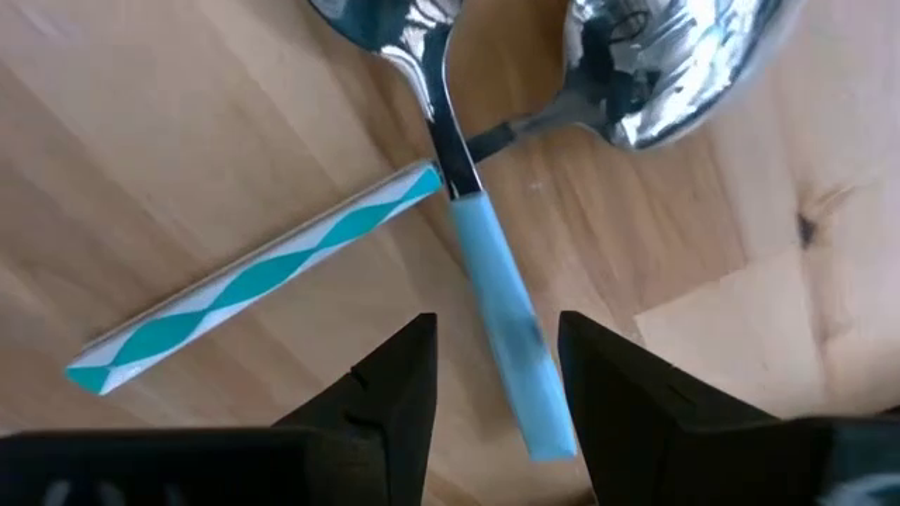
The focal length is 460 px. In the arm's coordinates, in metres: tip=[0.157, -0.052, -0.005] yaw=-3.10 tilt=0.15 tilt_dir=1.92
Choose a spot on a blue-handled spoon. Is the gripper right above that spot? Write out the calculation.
Blue-handled spoon: pixel (484, 281)
Spot straight below the gripper: (500, 321)
Gap right in the image: about -0.004 m
Gap up in the image: about 0.011 m
Image right, in the arm's axes = (cos(yaw), sin(yaw)) = (cos(-3.10), sin(-3.10)) = (-0.999, -0.042)
Image up, in the arm's axes = (-sin(yaw), cos(yaw)) = (0.042, -0.999)
Move = gap right * image right + gap up * image up = -0.004 * (-0.999, -0.042) + 0.011 * (0.042, -0.999) = (0.004, -0.011) m
New position = tip + move = (0.157, -0.052) + (0.004, -0.011) = (0.161, -0.063) m
Distance to move = sqrt(0.004^2 + (-0.011)^2) = 0.012 m
Lined up (within 0.02 m)? 0.012 < 0.02, so yes
